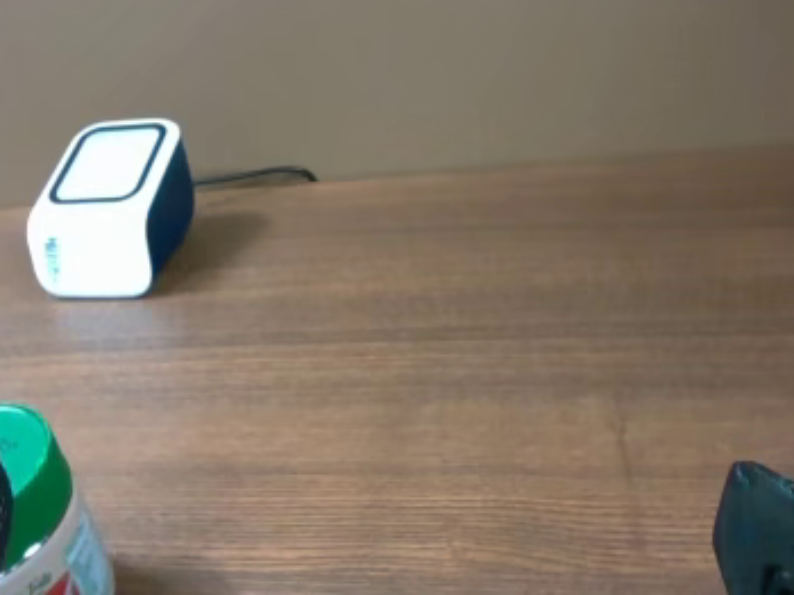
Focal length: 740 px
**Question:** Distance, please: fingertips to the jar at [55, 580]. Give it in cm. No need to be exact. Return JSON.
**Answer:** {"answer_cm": 19}

